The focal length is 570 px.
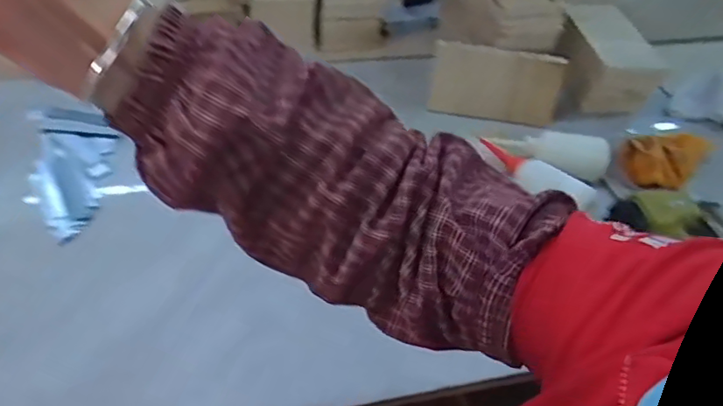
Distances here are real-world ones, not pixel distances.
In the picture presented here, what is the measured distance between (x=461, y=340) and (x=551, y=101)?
712mm

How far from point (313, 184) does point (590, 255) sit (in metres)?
0.14

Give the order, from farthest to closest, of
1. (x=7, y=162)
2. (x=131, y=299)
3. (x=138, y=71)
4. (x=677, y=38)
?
(x=677, y=38) → (x=7, y=162) → (x=131, y=299) → (x=138, y=71)

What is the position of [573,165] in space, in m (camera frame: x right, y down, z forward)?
(0.306, -0.054, 0.818)

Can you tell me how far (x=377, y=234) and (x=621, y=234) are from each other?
115mm

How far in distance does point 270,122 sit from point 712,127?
929 millimetres

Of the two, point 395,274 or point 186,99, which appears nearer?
point 186,99

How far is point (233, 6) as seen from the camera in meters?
0.91

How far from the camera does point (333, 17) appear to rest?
0.96m

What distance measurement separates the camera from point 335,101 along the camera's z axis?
0.30 metres

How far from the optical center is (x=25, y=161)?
0.72m

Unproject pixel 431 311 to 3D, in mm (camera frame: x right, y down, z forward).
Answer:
(36, 55, 288)

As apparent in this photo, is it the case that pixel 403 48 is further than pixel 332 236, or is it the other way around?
pixel 403 48

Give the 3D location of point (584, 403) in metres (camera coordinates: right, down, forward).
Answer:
(0.094, 0.084, 0.238)

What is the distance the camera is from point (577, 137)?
2.676ft

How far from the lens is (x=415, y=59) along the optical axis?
39.52 inches

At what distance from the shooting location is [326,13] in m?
0.95

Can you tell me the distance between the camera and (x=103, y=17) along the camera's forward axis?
23.9 centimetres

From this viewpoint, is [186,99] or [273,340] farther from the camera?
[273,340]

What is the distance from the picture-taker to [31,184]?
2.348 feet

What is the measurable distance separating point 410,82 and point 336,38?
0.16 meters

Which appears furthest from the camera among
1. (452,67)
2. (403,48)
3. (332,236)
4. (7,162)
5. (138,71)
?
(403,48)

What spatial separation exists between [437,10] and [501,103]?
9.27 inches
